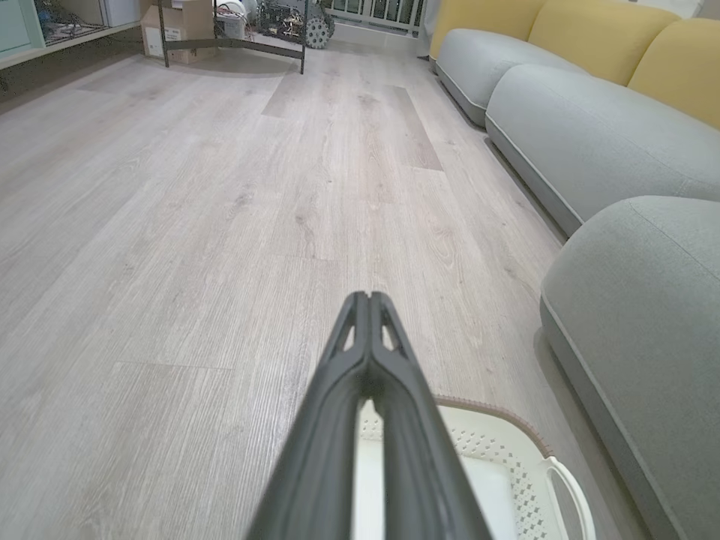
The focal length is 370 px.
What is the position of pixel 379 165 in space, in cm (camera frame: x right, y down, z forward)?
(7.1, -38.0, 131.5)

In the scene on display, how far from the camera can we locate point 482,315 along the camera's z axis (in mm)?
791

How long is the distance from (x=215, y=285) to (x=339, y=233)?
0.33 meters

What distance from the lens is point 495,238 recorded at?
1042mm

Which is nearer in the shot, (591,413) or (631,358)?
(631,358)

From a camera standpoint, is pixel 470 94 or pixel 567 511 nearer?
pixel 567 511

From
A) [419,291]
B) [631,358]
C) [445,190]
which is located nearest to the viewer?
[631,358]

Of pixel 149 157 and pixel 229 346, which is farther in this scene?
pixel 149 157

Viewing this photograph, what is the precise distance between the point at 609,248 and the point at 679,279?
0.384ft

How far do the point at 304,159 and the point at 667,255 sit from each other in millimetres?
1063

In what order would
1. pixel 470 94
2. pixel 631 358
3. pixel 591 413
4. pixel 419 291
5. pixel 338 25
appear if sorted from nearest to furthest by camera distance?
pixel 631 358, pixel 591 413, pixel 419 291, pixel 470 94, pixel 338 25

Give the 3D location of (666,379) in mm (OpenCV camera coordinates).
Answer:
(376, 136, 426)

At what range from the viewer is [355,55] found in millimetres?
2819

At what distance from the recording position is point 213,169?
1114mm

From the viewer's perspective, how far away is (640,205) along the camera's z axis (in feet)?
1.78

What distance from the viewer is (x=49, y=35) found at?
1.35 meters

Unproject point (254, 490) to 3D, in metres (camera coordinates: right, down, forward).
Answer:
(-0.136, 0.284, 0.482)

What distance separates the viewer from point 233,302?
72.2 cm

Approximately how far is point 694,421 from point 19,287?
1054 millimetres

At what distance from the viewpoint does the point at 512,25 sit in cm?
240.6

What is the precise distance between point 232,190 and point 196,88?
3.113 ft

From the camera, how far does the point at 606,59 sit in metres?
1.66

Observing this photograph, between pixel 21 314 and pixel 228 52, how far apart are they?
219.5 centimetres
